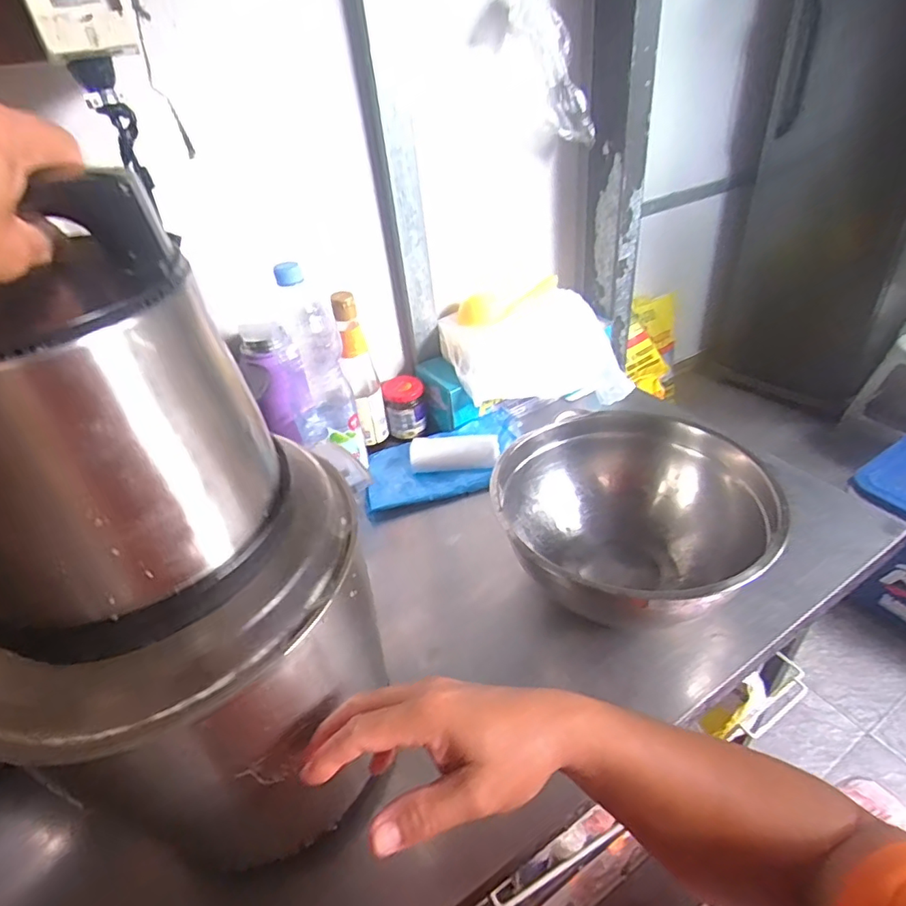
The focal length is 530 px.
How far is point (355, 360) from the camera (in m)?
0.797
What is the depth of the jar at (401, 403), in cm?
89.3
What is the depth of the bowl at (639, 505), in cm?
59.8
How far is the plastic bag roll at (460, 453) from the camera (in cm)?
80.8
